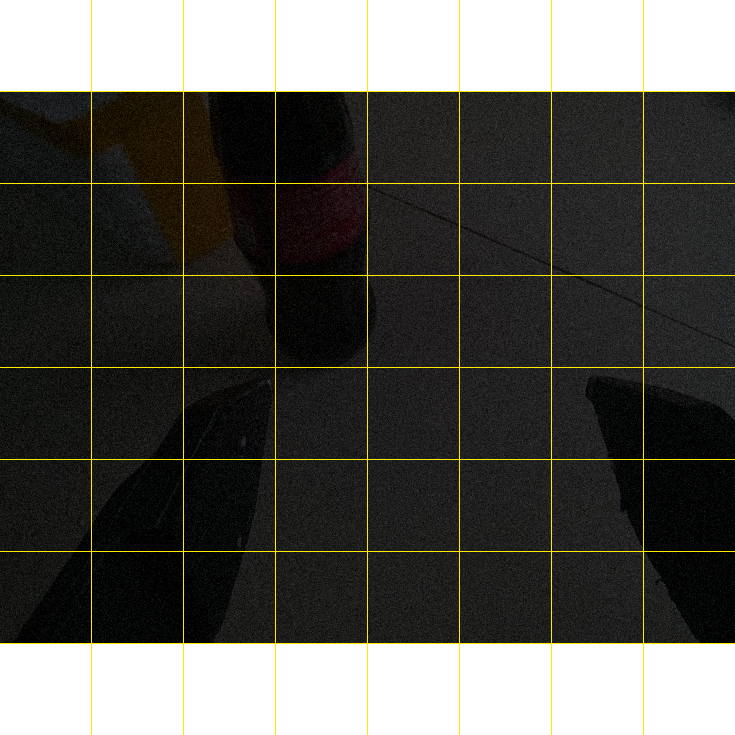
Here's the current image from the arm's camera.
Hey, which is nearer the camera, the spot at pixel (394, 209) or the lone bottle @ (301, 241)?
The lone bottle @ (301, 241)

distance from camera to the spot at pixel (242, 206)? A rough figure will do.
0.16 metres

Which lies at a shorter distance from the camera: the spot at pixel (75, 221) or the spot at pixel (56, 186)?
The spot at pixel (56, 186)

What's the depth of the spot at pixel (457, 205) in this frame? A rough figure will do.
0.29 metres

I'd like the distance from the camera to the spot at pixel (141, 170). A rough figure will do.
0.21 metres

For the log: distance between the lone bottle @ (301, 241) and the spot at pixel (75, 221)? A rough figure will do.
0.22 metres

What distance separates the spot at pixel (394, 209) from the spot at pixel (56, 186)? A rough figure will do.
0.20 metres

